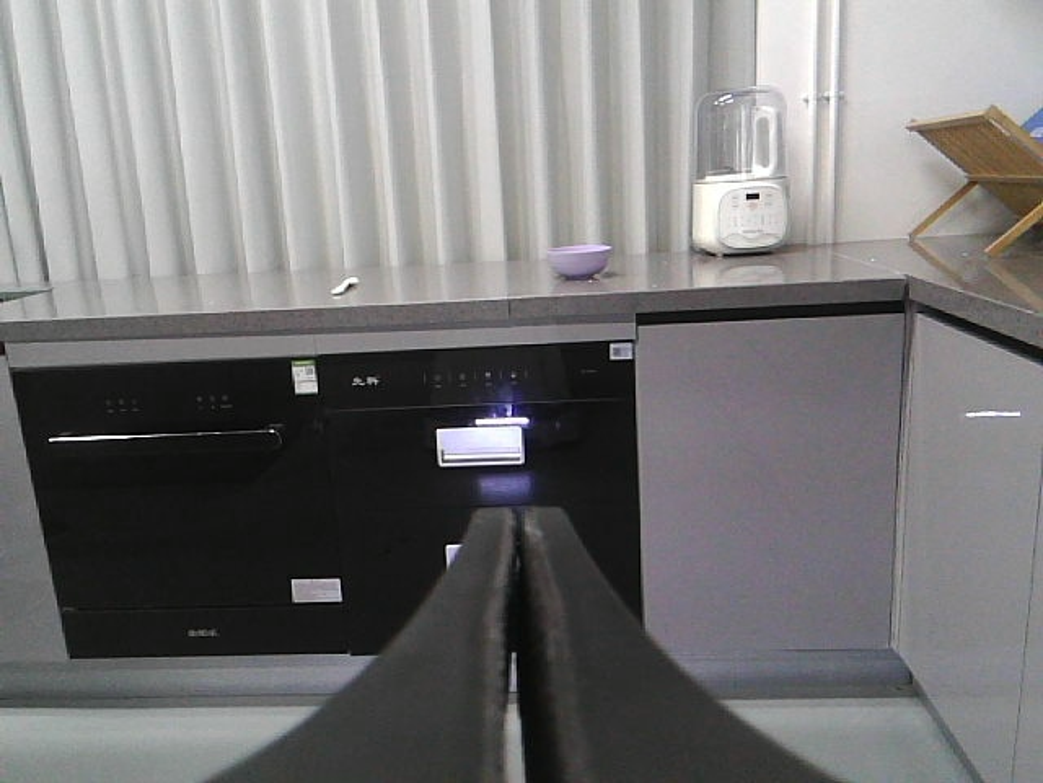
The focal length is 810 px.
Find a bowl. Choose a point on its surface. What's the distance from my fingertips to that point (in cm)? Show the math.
Where the fingertips would meet: at (522, 567), depth ≈ 12.0 cm
Bowl: at (577, 261), depth ≈ 157.2 cm
Forward = object depth - fingertip depth = 157.2 - 12.0 = 145.2 cm
Right of the fingertips ≈ 10.8 cm
Down from the fingertips ≈ -23.2 cm
Straight-line distance = sqrt(forward^2 + right^2 + down^2) = sqrt(145.2^2 + 10.8^2 + (-23.2)^2) = 147.4 cm
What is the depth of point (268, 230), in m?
2.123
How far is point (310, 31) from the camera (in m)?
1.997
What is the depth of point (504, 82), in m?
1.975
